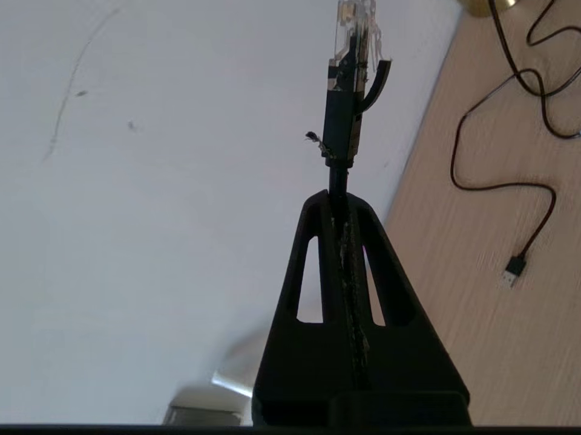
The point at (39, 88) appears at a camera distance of 34 cm.
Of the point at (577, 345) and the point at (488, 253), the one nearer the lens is the point at (577, 345).
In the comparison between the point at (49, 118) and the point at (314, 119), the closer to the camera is the point at (49, 118).
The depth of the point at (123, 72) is 37 cm.
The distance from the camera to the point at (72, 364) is 37 cm.
